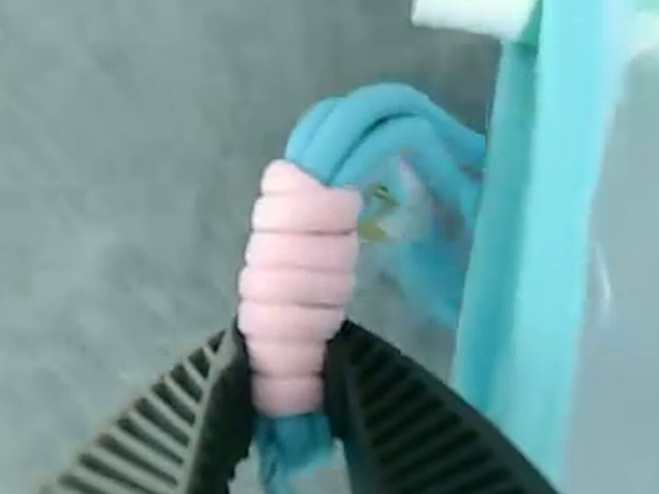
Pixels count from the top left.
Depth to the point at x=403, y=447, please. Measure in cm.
10 cm
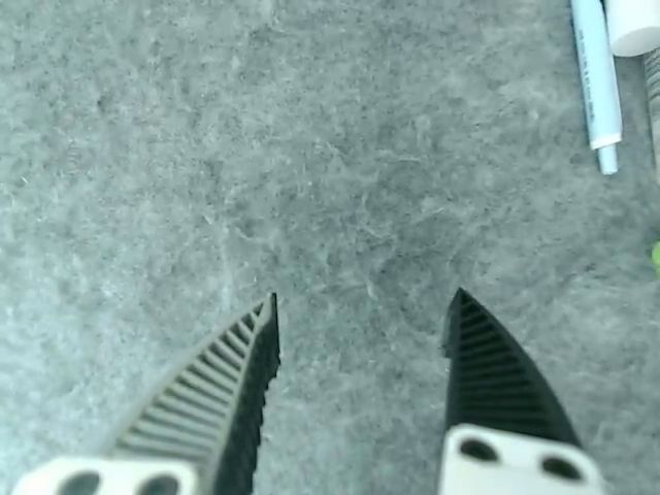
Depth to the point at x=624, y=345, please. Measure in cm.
17 cm
